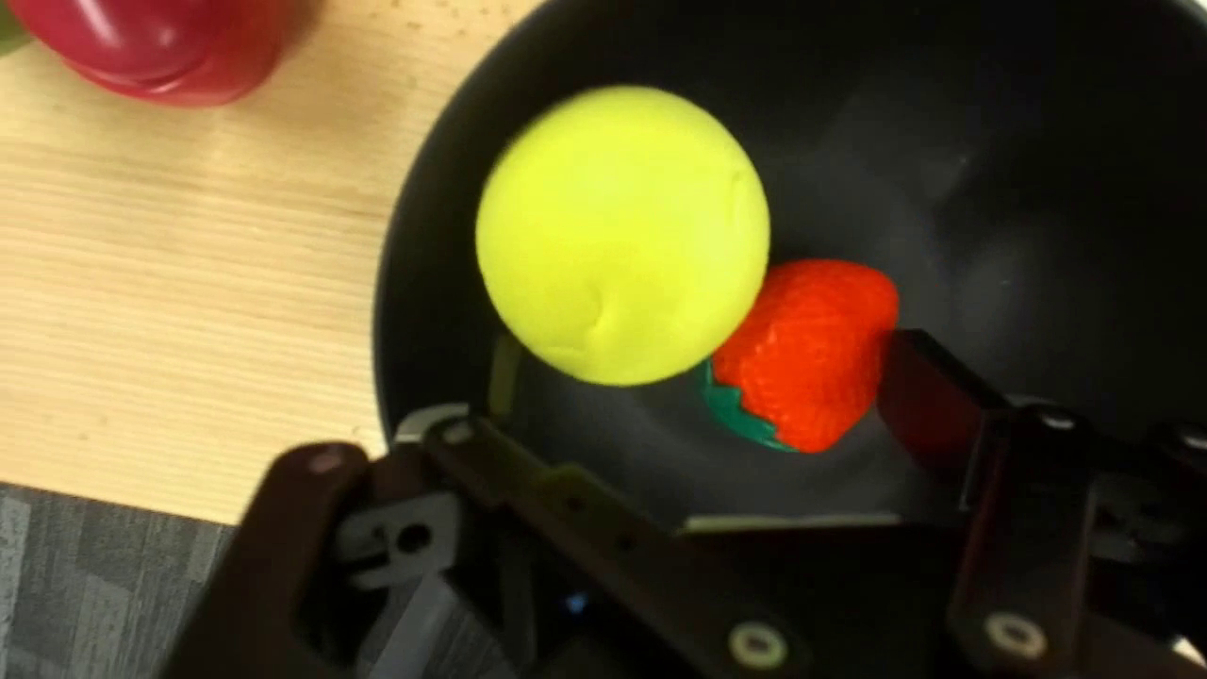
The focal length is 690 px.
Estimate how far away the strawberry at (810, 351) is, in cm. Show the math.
Actual size: about 4.3 cm
Edge pixels: (765, 420), (868, 267)
Size in the image = sqrt((868 - 765)^2 + (420 - 267)^2) = 184 px
Depth = focal length * actual size / size in the image = 690 * 4.3 / 184 = 16.1 cm
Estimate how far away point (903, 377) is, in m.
0.15
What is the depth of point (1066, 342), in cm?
16.4
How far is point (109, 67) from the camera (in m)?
0.14
